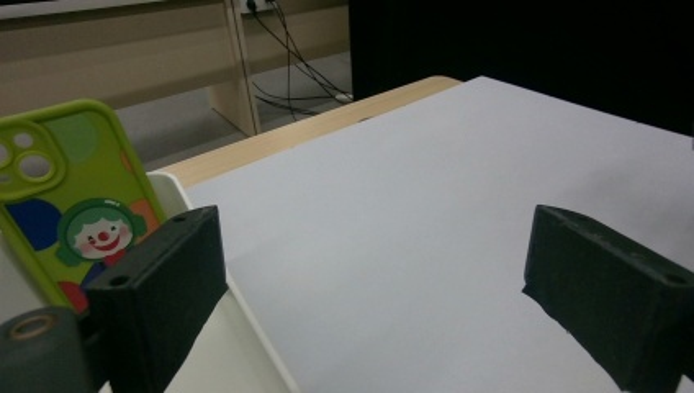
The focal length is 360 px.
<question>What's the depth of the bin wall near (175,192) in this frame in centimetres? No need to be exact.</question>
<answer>23</answer>
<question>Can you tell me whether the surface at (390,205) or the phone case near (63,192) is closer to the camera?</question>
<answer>phone case near (63,192)</answer>
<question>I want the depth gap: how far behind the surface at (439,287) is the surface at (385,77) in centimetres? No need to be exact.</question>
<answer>124</answer>
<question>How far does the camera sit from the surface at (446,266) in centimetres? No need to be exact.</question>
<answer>29</answer>
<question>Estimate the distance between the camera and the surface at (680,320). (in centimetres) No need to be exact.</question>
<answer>6</answer>
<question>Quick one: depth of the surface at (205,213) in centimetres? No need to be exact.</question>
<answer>9</answer>
